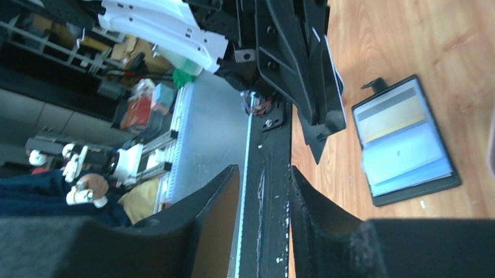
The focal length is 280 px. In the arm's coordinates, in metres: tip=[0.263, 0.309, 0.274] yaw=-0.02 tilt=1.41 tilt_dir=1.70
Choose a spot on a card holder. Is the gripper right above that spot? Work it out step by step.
Card holder: pixel (371, 132)
Where the gripper would land: (426, 228)
Error right in the picture ≈ -0.038 m
Error up in the picture ≈ 0.133 m
Picture right, in the arm's axes = (cos(yaw), sin(yaw)) = (cos(-0.02), sin(-0.02)) = (1.000, -0.020)
Picture up, in the arm's axes = (-sin(yaw), cos(yaw)) = (0.020, 1.000)
Move = error right × picture right + error up × picture up = -0.038 × (1.000, -0.020) + 0.133 × (0.020, 1.000) = (-0.035, 0.134) m
New position = tip + move = (0.263, 0.309) + (-0.035, 0.134) = (0.228, 0.443) m
Length of the move = √((-0.035)² + 0.134²) = 0.138 m
Lined up (within 0.02 m)? 0.138 ≥ 0.02, so no
